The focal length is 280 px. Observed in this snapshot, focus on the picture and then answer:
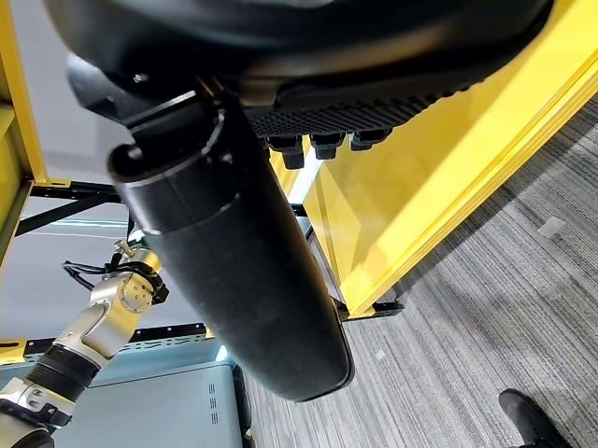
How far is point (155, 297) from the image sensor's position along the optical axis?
1.484 feet

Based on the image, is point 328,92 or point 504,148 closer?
point 328,92

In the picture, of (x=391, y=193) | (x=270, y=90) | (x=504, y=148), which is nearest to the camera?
(x=270, y=90)

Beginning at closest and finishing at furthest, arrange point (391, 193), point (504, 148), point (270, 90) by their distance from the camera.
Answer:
point (270, 90) → point (504, 148) → point (391, 193)

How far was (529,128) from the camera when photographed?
368 millimetres

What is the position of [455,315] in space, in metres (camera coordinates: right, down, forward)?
(0.396, 0.208, 0.713)

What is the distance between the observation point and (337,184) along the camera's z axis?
70.7 cm

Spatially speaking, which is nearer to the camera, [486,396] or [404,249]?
[404,249]

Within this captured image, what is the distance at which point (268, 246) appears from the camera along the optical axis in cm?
6.5

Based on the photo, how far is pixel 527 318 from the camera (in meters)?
0.585

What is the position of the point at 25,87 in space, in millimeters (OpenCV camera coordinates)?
(-361, -194, 370)

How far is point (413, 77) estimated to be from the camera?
60mm

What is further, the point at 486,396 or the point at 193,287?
the point at 486,396

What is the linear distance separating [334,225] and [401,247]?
0.213 metres

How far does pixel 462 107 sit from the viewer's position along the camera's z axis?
457 mm

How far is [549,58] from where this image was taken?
360 millimetres

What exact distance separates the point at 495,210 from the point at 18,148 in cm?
89.8

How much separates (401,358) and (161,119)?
0.956m

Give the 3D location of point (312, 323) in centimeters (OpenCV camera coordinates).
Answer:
(0.4, 2.5, 7.7)

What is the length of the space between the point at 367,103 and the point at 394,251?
478 mm

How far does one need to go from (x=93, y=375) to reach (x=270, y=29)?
17.30 inches

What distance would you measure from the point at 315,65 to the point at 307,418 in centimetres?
155.1

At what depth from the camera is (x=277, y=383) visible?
0.271 feet
